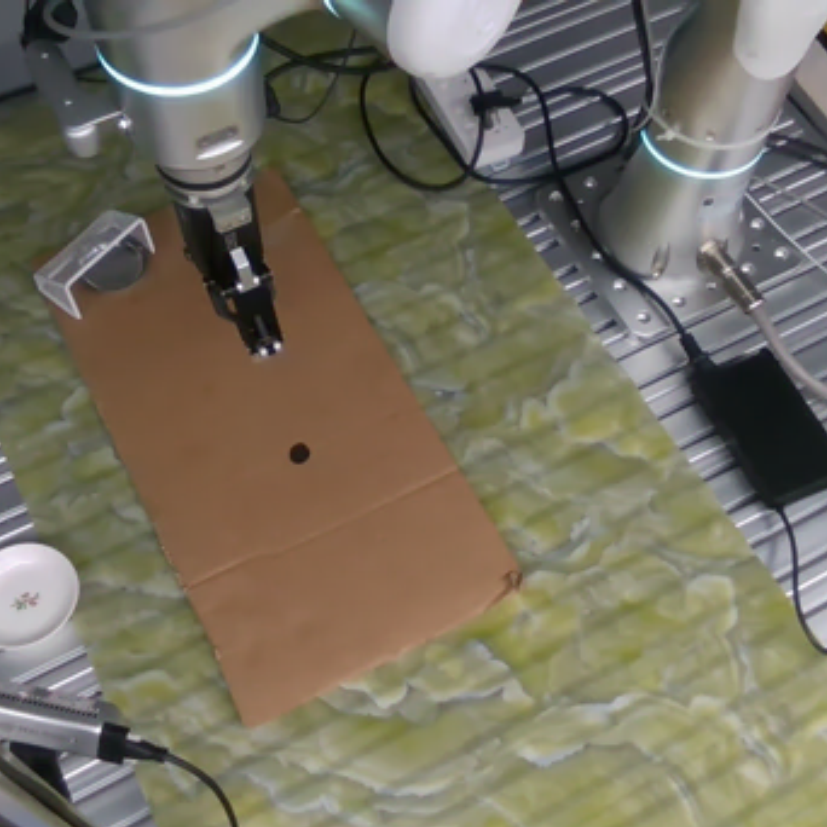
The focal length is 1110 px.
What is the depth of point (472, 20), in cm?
63.2
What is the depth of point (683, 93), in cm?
101.2
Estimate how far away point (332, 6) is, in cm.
66.1
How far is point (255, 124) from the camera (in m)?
0.742
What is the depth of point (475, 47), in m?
0.653
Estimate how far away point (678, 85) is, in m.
1.012
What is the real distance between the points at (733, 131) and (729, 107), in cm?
3.3
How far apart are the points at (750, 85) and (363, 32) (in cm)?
46.3
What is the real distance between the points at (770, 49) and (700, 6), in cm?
7.0
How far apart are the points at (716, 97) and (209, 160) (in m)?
0.495
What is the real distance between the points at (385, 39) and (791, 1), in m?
0.418
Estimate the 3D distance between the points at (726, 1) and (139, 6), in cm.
51.0
